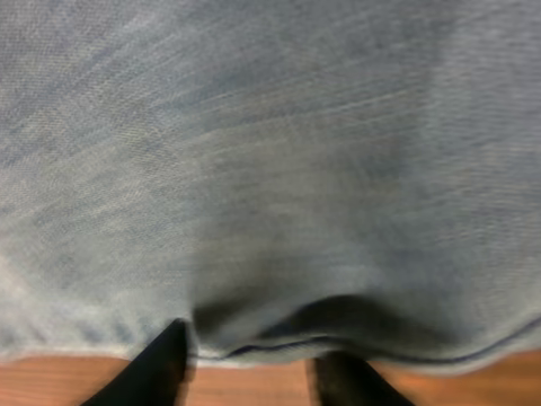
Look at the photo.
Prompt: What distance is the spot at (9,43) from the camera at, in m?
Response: 0.071

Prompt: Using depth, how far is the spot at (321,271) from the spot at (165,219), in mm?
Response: 38

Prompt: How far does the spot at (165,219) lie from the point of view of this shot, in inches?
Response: 3.4

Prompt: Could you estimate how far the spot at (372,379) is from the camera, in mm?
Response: 63

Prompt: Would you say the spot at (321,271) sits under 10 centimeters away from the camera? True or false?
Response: True.

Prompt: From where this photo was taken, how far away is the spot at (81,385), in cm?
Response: 16.2

